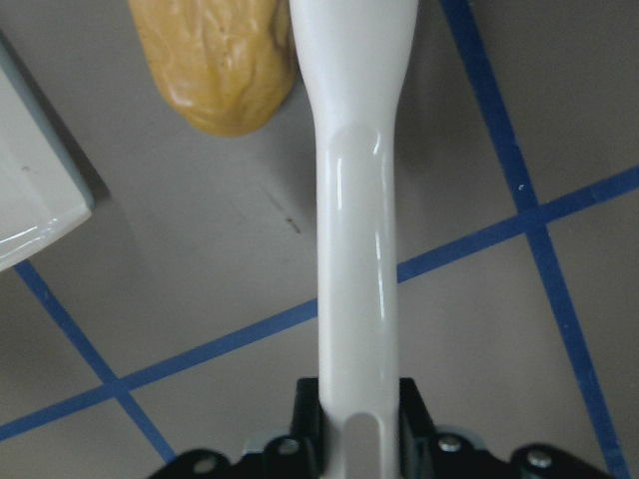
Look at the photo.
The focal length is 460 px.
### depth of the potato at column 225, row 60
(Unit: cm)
19.2 cm

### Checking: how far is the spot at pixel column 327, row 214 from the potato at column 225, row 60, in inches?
3.8 in

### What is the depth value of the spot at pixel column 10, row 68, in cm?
20.3 cm

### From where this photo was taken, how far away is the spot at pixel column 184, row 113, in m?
0.202 m

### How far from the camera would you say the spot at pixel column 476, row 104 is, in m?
0.199 m

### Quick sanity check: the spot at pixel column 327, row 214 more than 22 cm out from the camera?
No

